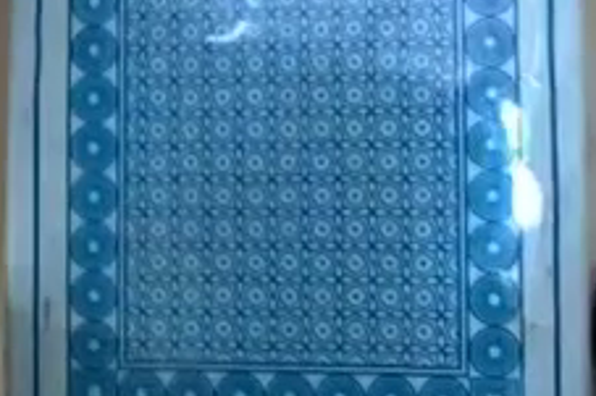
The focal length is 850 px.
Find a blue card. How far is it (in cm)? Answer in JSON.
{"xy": [298, 245], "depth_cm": 8.9}
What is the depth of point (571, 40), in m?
0.086
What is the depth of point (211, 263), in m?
0.089
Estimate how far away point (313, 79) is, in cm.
8.9
